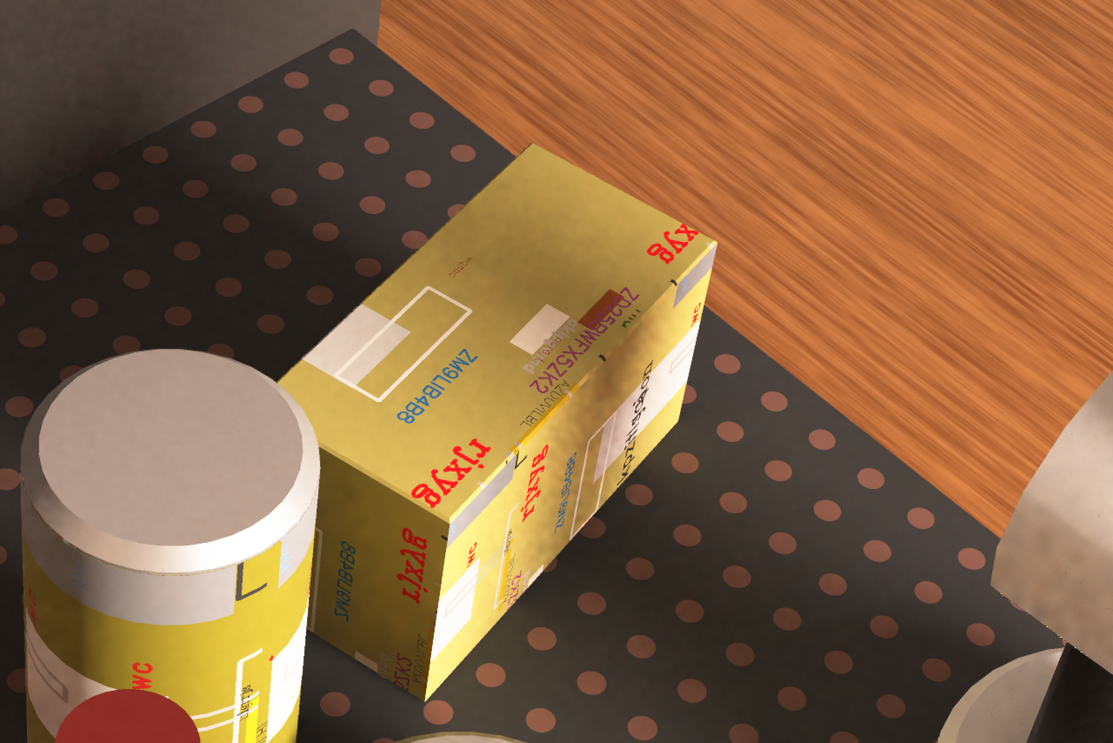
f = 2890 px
Input: Distance of point (309, 353) from the lens?
Output: 729 mm
Input: The box at (490, 408) to the can at (169, 543), how far?
Output: 126 mm
Input: I need to know: is the can at (169, 543) over 1000 mm from the camera?
Output: no
